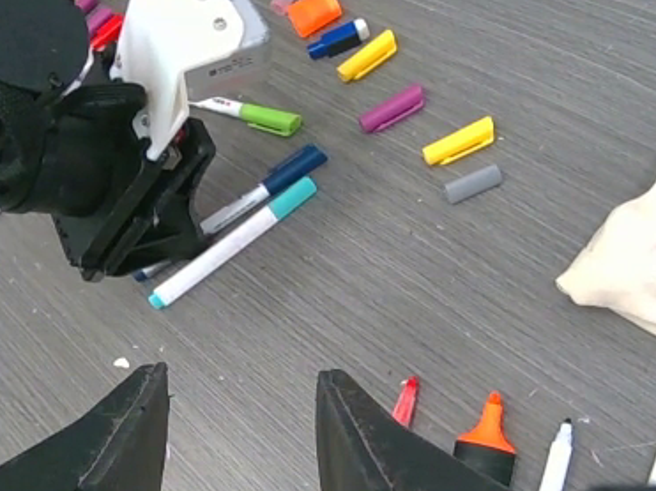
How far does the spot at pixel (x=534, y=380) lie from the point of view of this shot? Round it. 35 cm
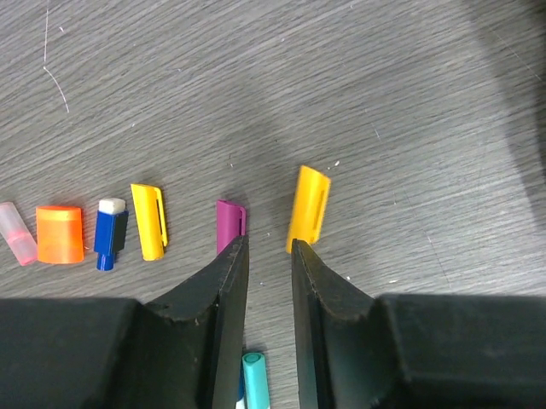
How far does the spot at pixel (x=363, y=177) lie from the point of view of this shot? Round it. 16 cm
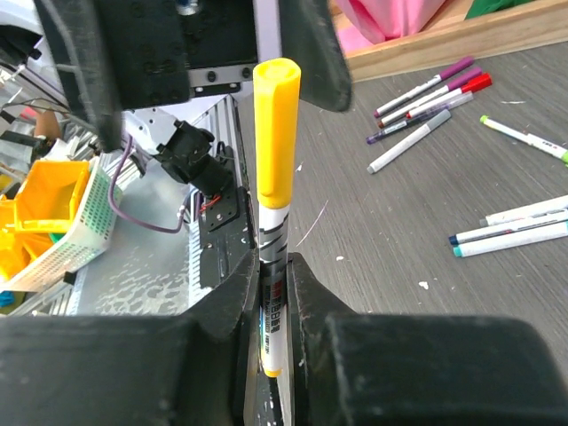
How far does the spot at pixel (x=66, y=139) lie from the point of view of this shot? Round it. 142 cm
